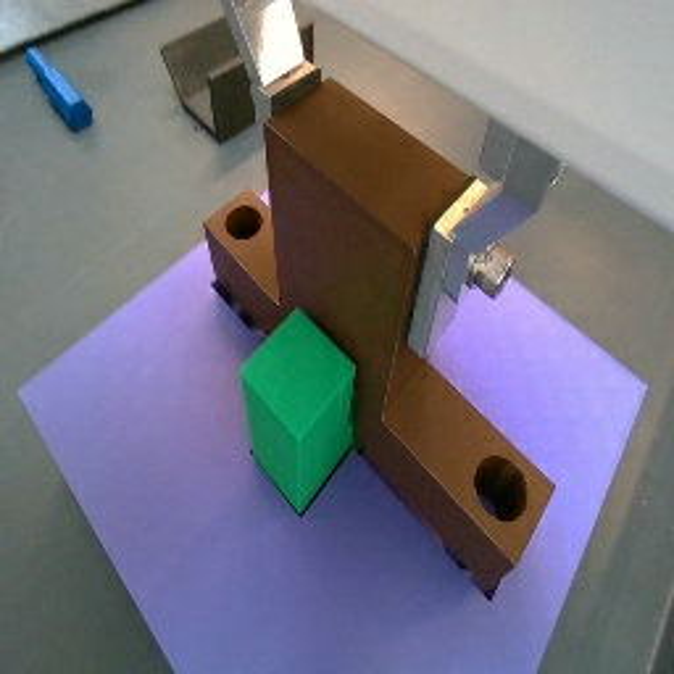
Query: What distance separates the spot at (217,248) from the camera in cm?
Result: 22.5 cm.
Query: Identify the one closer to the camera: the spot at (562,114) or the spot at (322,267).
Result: The spot at (562,114).
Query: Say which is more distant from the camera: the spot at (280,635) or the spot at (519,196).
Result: The spot at (280,635).
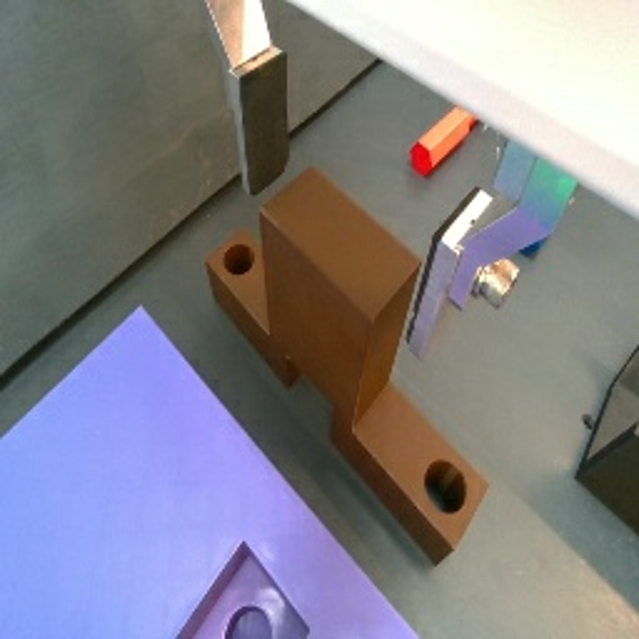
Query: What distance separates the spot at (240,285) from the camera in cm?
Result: 23.1 cm.
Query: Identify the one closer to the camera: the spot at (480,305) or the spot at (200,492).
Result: The spot at (200,492).
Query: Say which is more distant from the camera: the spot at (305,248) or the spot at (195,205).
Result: The spot at (195,205).
